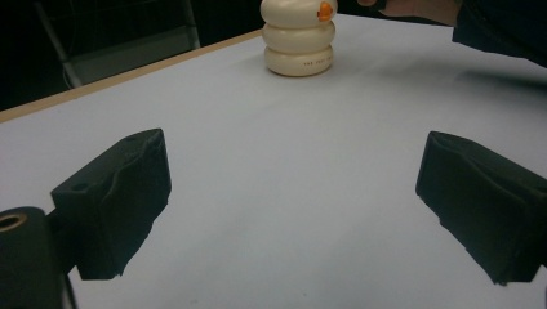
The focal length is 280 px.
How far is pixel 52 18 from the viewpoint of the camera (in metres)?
1.379

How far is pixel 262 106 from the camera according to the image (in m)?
0.340

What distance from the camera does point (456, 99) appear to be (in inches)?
13.06

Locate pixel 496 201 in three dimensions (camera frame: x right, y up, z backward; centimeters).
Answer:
(5.3, -1.1, -6.6)

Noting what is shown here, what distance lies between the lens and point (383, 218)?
0.646 feet

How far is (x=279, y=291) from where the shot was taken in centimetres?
15.9

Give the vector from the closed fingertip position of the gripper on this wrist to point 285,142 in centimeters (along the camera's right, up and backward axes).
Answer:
(0.2, 1.4, -16.6)

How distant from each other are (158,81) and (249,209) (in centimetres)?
30.2

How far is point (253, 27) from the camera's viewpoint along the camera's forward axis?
2.075 m

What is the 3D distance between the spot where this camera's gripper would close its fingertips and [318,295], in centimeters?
9.0

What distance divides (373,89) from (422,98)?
0.059 m

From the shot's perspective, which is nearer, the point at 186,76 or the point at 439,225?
the point at 439,225

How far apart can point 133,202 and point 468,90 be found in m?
0.404

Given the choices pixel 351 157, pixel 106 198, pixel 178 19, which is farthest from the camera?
pixel 178 19

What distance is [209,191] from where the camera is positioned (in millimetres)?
227

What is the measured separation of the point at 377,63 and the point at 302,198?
1.028 feet

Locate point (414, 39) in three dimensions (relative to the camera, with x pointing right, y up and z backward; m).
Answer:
(0.266, 0.218, -0.524)

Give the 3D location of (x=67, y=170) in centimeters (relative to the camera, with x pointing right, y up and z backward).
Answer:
(-19.1, -1.5, -25.7)

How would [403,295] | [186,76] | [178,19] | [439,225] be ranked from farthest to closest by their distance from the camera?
[178,19] → [186,76] → [439,225] → [403,295]

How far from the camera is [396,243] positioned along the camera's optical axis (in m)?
0.180

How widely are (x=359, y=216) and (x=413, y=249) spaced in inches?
1.54

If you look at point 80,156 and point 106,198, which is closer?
point 106,198

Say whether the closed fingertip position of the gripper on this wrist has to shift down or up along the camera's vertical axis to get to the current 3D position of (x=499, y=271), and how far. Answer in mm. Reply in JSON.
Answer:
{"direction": "down", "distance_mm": 26}

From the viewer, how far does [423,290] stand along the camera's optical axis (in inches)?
6.12

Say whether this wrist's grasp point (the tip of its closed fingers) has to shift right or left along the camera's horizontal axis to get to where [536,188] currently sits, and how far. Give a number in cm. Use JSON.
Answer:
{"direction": "right", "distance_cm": 4.8}

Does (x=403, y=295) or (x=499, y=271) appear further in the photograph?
(x=403, y=295)

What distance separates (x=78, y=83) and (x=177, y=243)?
168.6 centimetres
